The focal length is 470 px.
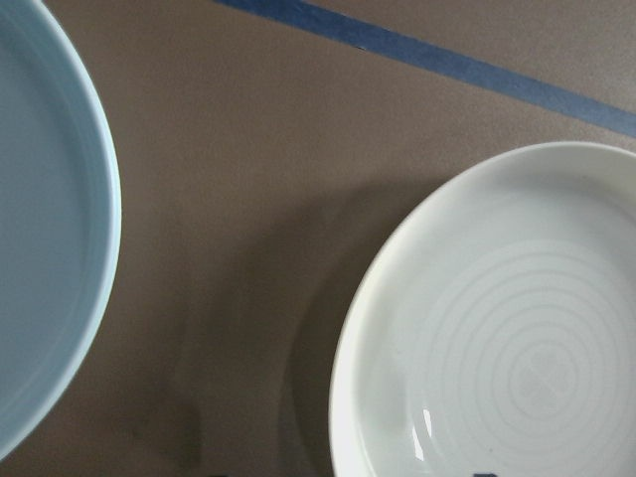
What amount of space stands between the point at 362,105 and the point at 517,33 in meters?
0.072

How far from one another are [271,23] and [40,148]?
8.7 cm

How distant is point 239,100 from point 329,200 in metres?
0.046

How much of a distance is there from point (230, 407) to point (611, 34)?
214 mm

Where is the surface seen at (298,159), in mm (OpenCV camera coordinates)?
(-7, -31, 167)

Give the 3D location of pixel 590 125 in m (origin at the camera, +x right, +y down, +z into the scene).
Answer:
(0.112, -0.050, 0.192)

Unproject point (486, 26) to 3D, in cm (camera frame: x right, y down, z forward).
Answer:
(6.6, -8.6, 18.2)

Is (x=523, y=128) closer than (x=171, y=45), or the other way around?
(x=171, y=45)

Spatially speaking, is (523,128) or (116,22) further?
(523,128)

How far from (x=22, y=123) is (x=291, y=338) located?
112 mm

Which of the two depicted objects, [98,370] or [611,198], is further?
[611,198]

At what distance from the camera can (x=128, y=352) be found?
0.514ft

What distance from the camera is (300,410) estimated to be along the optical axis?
6.67 inches

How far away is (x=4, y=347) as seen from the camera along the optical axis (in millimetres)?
146

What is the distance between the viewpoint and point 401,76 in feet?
0.573

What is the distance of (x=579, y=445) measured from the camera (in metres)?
0.190

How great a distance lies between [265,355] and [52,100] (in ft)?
0.356

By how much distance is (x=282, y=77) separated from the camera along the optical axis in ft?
0.540

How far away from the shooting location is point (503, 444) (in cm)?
18.3

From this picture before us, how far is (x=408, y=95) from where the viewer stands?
17.5 cm

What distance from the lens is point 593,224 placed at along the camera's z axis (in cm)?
18.6
